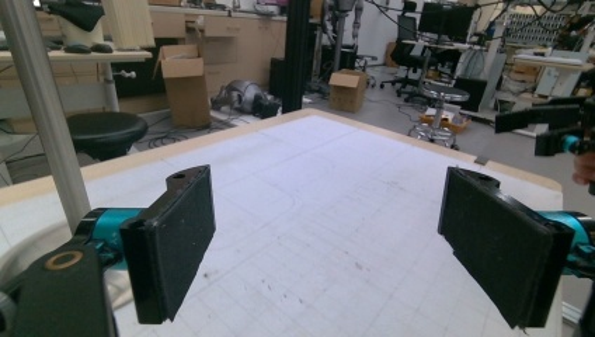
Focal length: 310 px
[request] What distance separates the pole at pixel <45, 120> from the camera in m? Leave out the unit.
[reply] 0.22
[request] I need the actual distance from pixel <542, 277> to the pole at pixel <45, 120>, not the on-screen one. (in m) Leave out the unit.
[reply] 0.29
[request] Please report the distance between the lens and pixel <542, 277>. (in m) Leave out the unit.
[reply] 0.06
